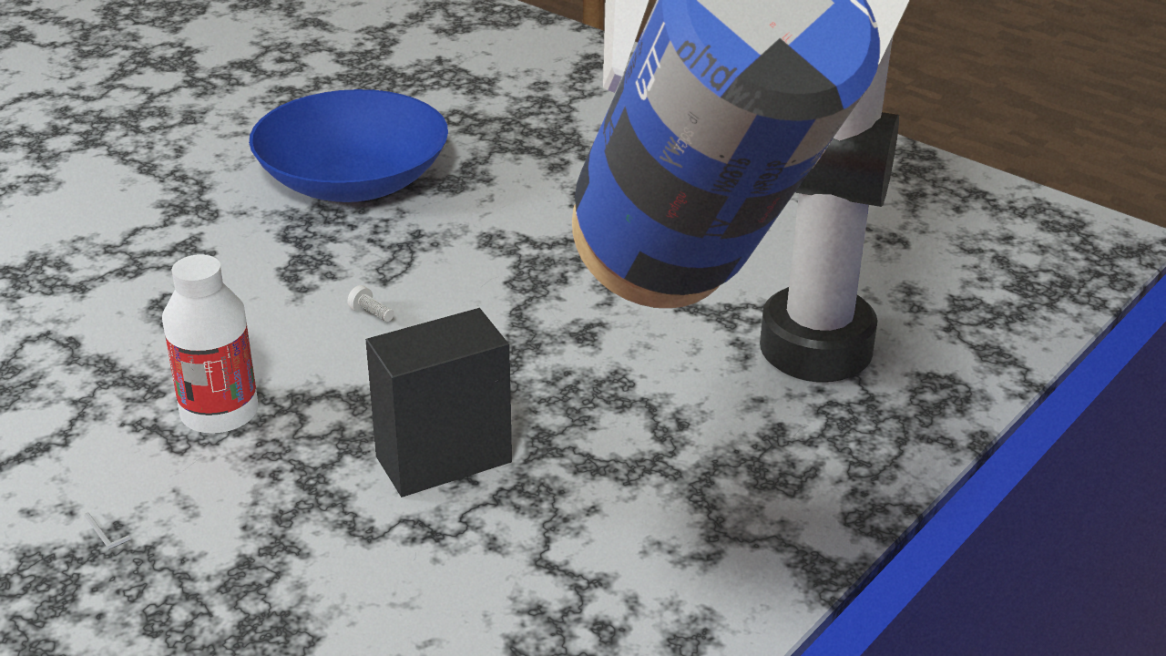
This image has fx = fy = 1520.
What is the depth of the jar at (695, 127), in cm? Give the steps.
Physical size ~ 7.2 cm
Opposite edges: (615, 92), (805, 176)
Size in pixels = sqrt((805 - 615)**2 + (176 - 92)**2) = 208 px
Depth = focal length * physical size / size in pixels = 1520 * 7.2 / 208 = 52.6 cm
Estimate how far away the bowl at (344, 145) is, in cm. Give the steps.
Physical size ~ 15.8 cm
Opposite edges: (250, 145), (443, 145)
Size in pixels = 443 - 250 = 193 px
Depth = focal length * physical size / size in pixels = 1520 * 15.8 / 193 = 124.4 cm
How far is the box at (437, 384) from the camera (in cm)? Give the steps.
Physical size ~ 10.3 cm
Opposite edges: (421, 324), (463, 477)
Size in pixels = sqrt((463 - 421)**2 + (477 - 324)**2) = 159 px
Depth = focal length * physical size / size in pixels = 1520 * 10.3 / 159 = 98.5 cm
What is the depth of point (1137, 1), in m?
3.17
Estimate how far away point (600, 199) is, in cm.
56.1
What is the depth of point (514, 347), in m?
1.08
